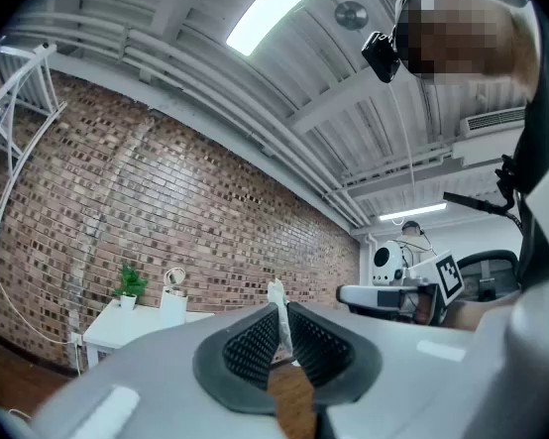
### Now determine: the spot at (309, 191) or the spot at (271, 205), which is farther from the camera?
the spot at (309, 191)

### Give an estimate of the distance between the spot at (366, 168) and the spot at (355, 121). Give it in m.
~0.87 m

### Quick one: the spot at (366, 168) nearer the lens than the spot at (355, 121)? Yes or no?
no

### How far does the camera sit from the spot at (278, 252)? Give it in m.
~1.74 m

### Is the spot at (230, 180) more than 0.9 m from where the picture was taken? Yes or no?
yes

